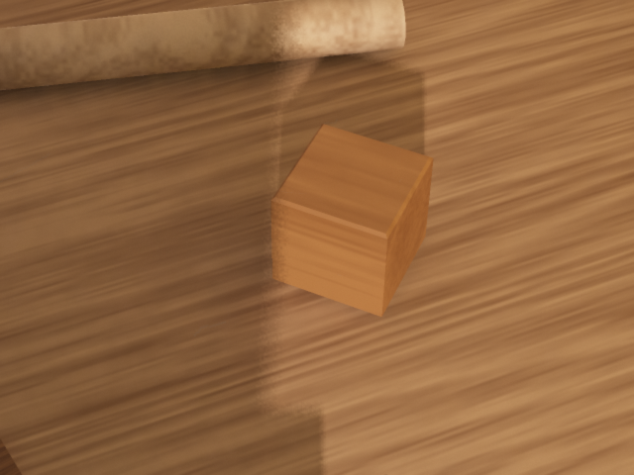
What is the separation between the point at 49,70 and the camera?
20.55 inches

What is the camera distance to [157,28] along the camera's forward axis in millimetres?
525

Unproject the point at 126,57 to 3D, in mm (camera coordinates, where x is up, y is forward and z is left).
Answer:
(73, 525, 77)

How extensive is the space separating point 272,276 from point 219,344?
3.4 centimetres

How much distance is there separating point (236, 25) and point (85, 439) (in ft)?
0.630

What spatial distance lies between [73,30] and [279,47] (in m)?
0.084

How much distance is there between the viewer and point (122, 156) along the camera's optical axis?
0.509m

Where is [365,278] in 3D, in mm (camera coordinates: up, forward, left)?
(-14, 443, -16)

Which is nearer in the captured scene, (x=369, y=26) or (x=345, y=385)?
(x=345, y=385)

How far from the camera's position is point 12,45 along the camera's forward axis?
51.8 cm

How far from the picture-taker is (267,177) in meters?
0.502

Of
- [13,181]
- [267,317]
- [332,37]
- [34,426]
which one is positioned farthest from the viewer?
[332,37]

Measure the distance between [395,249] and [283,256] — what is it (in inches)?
1.60

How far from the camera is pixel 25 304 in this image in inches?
18.02

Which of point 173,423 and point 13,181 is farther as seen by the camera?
point 13,181

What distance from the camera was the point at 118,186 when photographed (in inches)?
19.61

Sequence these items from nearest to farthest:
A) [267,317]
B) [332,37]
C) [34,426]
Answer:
[34,426] → [267,317] → [332,37]

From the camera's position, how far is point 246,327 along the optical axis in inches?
17.78

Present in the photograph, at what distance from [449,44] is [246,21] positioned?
91 mm

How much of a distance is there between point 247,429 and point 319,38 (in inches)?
7.28

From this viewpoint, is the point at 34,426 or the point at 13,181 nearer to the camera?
the point at 34,426

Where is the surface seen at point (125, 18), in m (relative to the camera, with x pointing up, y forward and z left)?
(0.090, 0.528, 0.078)

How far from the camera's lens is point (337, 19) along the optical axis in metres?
0.533
